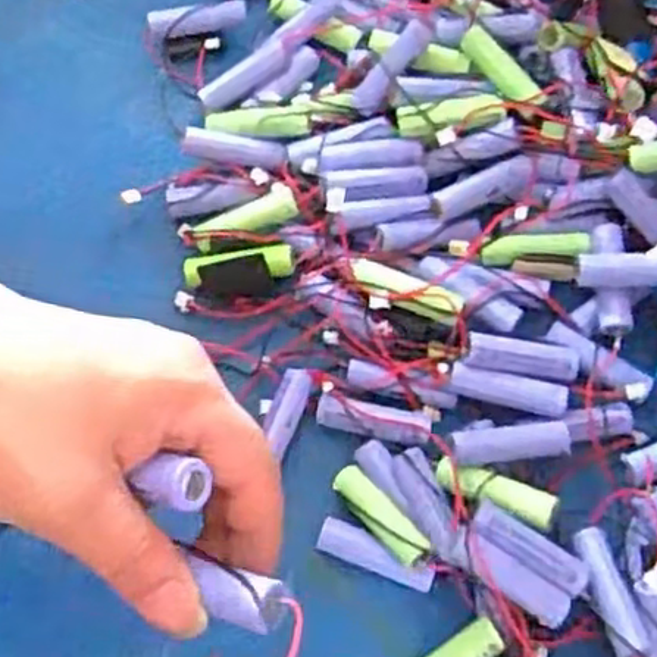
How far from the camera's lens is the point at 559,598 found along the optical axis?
36.0 cm

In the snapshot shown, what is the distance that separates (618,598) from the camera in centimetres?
36.0

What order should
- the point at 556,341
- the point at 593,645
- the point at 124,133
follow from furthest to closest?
1. the point at 124,133
2. the point at 556,341
3. the point at 593,645

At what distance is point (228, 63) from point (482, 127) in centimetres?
13.5

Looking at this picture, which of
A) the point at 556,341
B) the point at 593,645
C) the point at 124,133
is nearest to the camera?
the point at 593,645

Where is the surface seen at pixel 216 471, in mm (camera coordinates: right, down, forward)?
(-30, 38, 255)

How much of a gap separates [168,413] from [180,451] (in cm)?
1.2

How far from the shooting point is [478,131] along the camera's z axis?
1.408ft

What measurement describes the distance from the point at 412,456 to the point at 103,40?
11.32 inches

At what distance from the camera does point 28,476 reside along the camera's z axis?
23.0 centimetres

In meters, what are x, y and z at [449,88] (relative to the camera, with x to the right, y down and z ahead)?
(0.056, -0.112, 0.436)

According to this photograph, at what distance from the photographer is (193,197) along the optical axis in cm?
44.3

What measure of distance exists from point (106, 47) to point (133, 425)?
32.8 cm

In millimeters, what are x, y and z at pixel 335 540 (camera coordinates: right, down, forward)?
(3, 88, 396)

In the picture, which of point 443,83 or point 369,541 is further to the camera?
point 443,83

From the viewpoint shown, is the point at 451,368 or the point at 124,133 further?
the point at 124,133

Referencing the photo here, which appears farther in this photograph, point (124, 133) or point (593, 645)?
point (124, 133)

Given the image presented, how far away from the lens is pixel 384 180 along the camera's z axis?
433mm

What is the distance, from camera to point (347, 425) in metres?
0.406

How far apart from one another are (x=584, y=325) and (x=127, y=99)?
256mm

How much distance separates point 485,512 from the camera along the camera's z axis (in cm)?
36.6

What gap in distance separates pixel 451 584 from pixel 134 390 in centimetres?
20.0

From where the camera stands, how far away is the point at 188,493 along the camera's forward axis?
24.7cm
